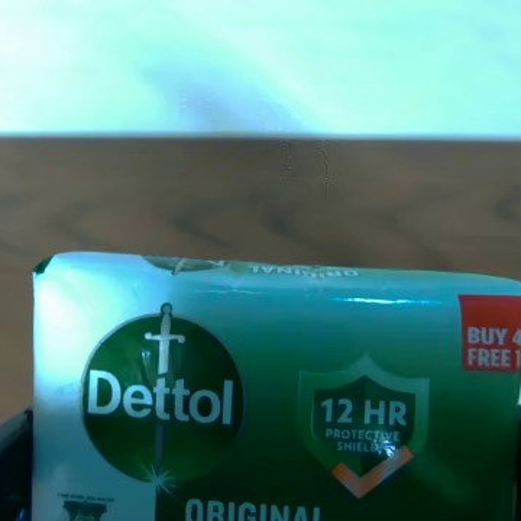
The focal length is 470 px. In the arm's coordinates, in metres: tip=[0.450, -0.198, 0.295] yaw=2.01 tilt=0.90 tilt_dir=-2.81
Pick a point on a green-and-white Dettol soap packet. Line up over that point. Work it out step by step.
Green-and-white Dettol soap packet: pixel (264, 392)
Where the gripper would land: (255, 427)
Error right in the image ≈ -0.001 m
Error up in the image ≈ 0.004 m
Image right, in the arm's axes = (cos(yaw), sin(yaw)) = (cos(2.01), sin(2.01)) = (-0.425, 0.905)
Image up, in the arm's axes = (-sin(yaw), cos(yaw)) = (-0.905, -0.425)
Move = error right * image right + error up * image up = -0.001 * (-0.425, 0.905) + 0.004 * (-0.905, -0.425) = (-0.003, -0.003) m
Goal = tip + move = (0.450, -0.198) + (-0.003, -0.003) = (0.447, -0.201) m
Length of the move = sqrt((-0.003)^2 + (-0.003)^2) = 0.004 m
Lined up to begin with (within 0.02 m)? 0.004 < 0.02, so yes
